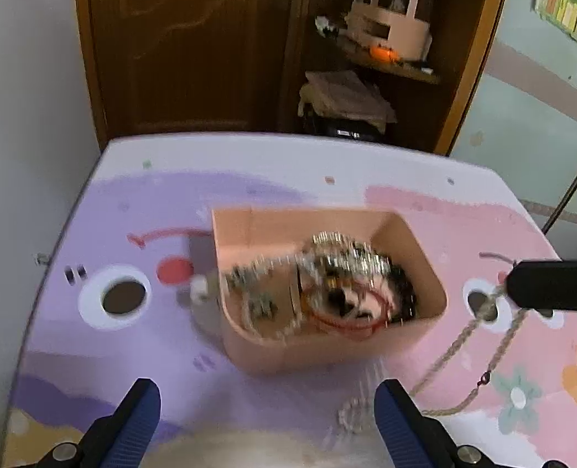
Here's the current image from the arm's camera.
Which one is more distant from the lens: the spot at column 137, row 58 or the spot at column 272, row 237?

the spot at column 137, row 58

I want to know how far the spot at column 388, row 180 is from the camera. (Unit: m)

0.440 metres

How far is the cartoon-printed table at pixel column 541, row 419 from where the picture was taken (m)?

0.217 metres

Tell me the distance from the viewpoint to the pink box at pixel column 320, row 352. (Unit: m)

0.217 metres

